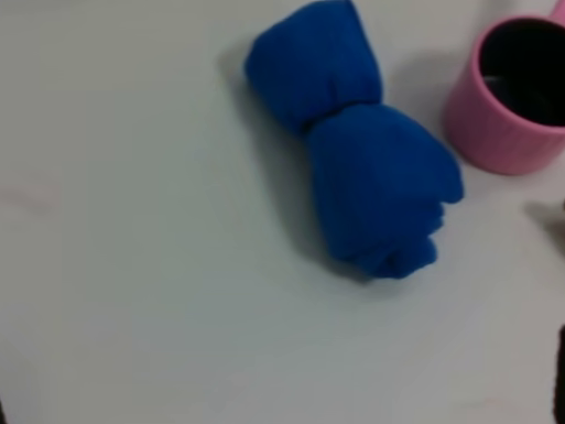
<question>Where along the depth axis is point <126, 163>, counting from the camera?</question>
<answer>Roughly 15.1 inches.</answer>
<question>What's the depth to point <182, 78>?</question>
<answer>Around 16.5 inches.</answer>
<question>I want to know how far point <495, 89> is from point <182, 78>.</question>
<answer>7.6 inches or so.</answer>
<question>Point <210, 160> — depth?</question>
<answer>Around 15.4 inches.</answer>
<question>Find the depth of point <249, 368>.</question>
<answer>That's 13.1 inches.</answer>
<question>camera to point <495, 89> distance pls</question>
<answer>Approximately 16.2 inches.</answer>
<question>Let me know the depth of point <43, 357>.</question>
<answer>Estimated at 12.7 inches.</answer>
